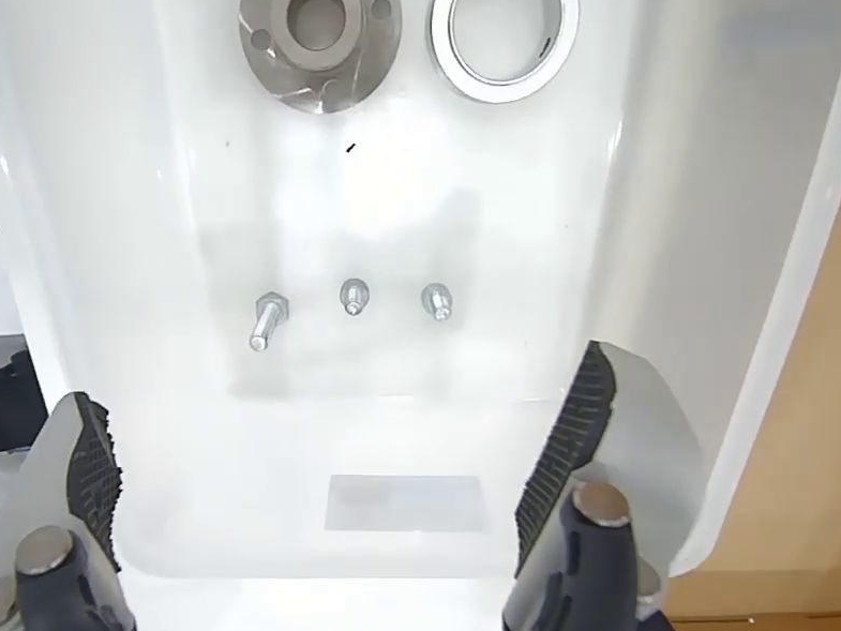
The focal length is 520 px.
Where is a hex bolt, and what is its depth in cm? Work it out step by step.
Pixel: (272, 308)
Edge pixels: (264, 350), (275, 294)
Size in pixels = √((275 − 264)² + (350 − 294)²) = 57 px
Physical size ≈ 2.5 cm
Distance from the camera = focal length × physical size / size in pixels = 520 × 2.5 / 57 = 22.8 cm
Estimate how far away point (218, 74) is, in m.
0.19
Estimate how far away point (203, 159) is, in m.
0.20
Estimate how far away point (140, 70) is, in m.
0.19
